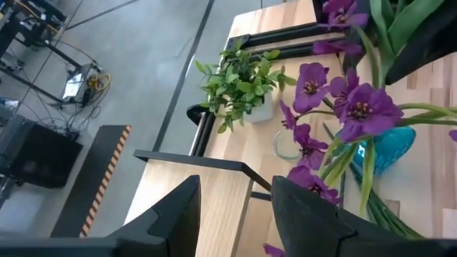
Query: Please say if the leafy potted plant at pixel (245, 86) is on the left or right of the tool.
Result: Right
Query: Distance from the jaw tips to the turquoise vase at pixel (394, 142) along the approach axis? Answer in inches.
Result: About 7.6 inches
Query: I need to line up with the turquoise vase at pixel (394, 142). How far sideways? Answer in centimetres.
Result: 21.0 centimetres right
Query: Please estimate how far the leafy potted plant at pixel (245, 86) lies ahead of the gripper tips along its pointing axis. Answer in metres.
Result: About 0.313 metres
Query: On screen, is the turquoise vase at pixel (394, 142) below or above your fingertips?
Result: Above
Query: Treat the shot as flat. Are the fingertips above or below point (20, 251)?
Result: Above
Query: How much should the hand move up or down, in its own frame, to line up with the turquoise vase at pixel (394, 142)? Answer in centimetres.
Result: 4.9 centimetres down
